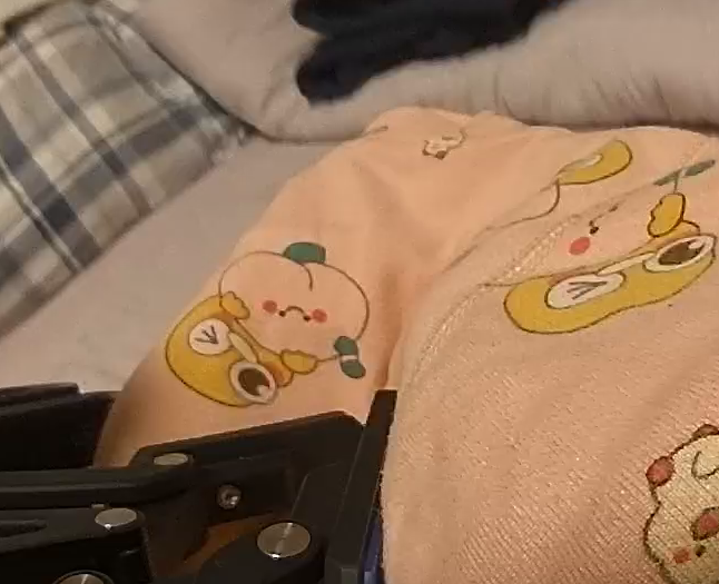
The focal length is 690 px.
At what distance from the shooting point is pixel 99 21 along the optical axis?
2.771 feet

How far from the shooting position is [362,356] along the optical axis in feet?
0.53

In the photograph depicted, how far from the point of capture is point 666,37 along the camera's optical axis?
47.1cm

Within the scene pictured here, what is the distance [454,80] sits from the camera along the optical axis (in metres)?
0.62

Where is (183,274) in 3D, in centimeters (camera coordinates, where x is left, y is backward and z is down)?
(16.0, -60.7, -1.4)

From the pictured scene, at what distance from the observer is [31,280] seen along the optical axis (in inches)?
26.67

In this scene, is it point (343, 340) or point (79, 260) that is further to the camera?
point (79, 260)

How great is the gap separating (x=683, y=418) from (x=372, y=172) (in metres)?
0.14

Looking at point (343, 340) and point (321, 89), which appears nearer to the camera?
point (343, 340)

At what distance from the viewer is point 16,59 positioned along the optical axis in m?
0.73

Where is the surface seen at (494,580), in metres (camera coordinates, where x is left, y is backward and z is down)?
(-0.013, -0.069, 0.031)

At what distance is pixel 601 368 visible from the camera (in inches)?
3.10

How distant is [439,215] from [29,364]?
1.764 ft

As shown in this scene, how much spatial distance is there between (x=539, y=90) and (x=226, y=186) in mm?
360

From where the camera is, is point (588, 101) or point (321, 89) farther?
point (321, 89)

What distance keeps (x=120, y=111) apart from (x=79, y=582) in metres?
0.77

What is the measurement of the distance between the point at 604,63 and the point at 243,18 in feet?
1.60

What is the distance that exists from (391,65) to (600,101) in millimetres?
230

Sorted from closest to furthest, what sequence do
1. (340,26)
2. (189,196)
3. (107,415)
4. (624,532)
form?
(624,532), (107,415), (340,26), (189,196)

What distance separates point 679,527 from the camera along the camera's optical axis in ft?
0.20

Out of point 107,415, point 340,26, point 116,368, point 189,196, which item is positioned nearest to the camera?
point 107,415

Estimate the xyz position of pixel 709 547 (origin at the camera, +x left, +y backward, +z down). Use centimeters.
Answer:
(-3.3, -5.8, 2.6)

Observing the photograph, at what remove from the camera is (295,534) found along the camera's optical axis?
3.39 inches
